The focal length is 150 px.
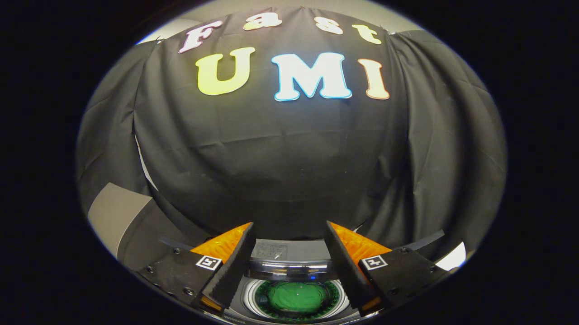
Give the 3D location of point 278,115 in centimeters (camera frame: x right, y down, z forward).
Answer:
(-6.7, -28.0, 63.6)

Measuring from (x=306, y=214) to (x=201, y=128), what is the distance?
2.671ft

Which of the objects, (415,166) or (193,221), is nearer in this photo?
(415,166)

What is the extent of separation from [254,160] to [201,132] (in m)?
0.339

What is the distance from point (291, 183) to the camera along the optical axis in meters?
0.772

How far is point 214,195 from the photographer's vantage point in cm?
78.2

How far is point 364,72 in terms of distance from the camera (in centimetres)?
53.1

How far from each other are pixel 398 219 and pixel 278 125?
92.3 centimetres

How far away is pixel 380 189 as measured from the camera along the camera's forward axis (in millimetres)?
870

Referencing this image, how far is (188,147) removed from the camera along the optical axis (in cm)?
65.1

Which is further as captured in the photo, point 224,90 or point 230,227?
point 230,227

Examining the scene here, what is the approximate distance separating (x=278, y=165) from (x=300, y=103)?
361 mm

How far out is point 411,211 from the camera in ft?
1.957

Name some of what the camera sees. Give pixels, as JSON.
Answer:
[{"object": "washing machine", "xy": [289, 253]}]

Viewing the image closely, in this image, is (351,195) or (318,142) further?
(351,195)

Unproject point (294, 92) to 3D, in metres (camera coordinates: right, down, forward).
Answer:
(0.005, -0.397, 0.589)

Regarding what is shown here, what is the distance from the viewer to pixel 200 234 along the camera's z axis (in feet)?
2.988

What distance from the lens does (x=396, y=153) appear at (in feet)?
2.342
